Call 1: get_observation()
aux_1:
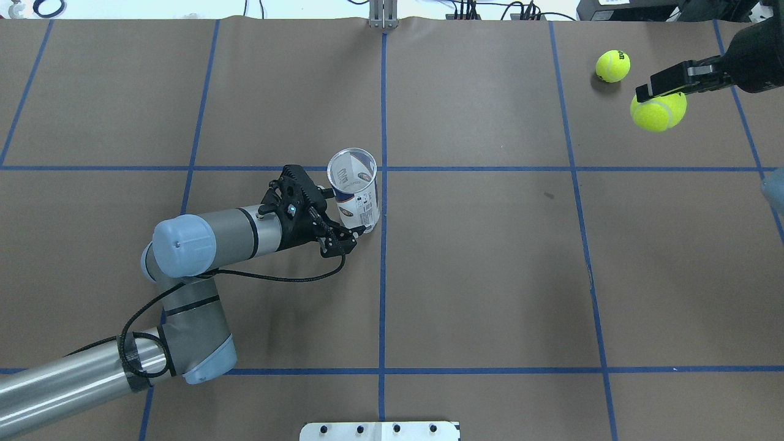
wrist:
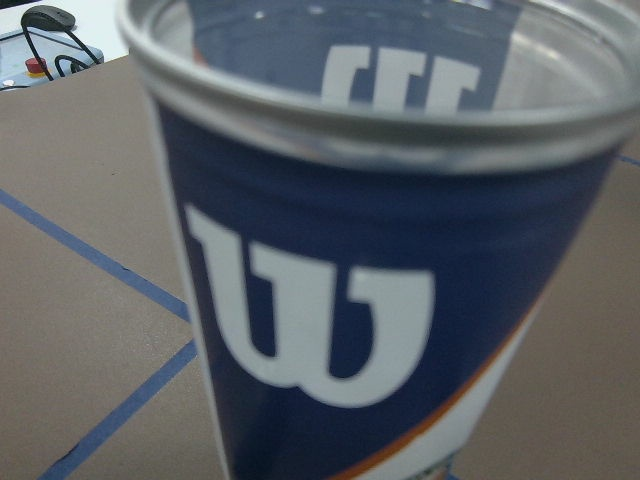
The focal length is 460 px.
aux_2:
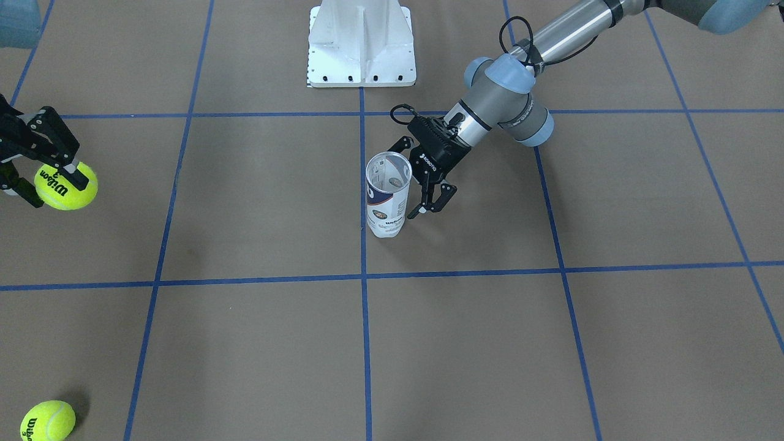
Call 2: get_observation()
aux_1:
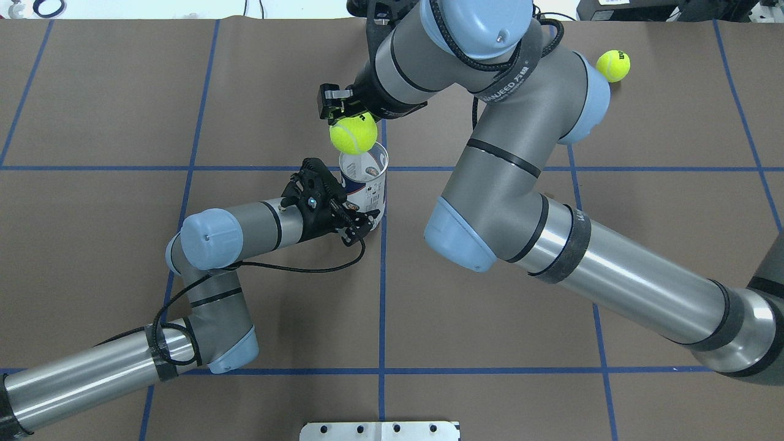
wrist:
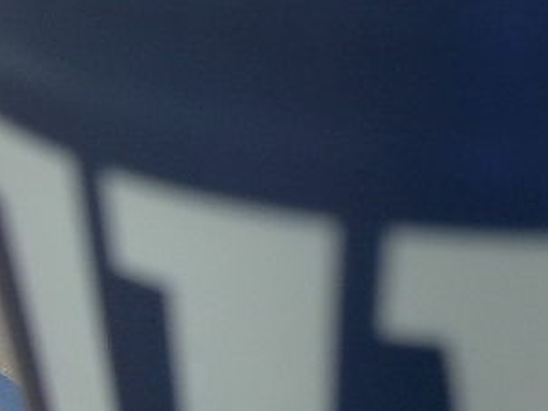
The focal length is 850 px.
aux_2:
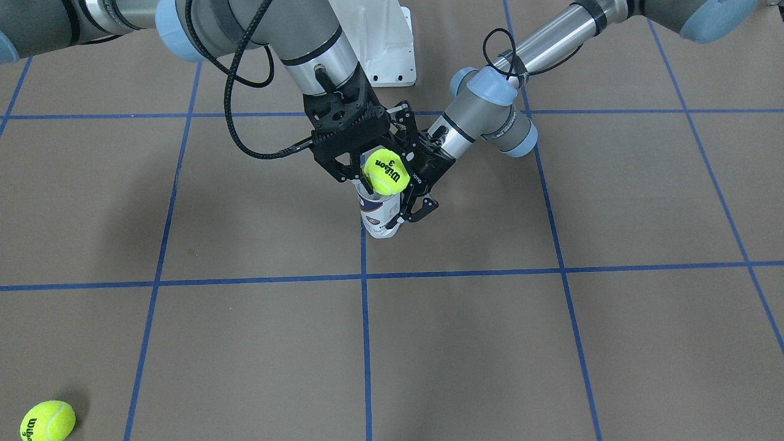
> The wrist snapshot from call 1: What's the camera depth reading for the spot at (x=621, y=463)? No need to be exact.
Estimated at 233 millimetres.
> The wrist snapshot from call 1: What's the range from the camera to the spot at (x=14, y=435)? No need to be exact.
That's 229 millimetres.
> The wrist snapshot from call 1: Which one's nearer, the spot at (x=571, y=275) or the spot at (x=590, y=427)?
Going with the spot at (x=590, y=427).
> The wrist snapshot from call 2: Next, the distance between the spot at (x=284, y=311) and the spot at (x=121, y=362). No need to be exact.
It's about 35 millimetres.
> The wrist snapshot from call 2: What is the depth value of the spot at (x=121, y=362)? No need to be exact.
Roughly 154 millimetres from the viewpoint.
